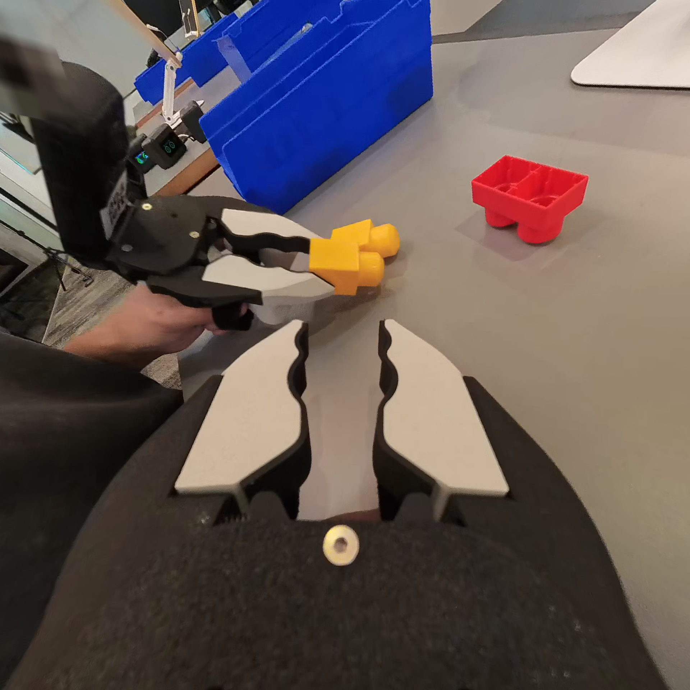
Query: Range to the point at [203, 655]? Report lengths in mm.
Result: Its depth is about 38 millimetres.
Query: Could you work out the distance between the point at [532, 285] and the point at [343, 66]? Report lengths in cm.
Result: roughly 31.3 centimetres
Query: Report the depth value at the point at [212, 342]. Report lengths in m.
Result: About 0.316 metres from the camera.
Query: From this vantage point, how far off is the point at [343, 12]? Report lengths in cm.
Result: It's about 43.6 centimetres away.
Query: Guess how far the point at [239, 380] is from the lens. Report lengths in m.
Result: It's 0.091 metres away.
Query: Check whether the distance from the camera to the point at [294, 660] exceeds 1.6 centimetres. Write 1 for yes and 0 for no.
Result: 1
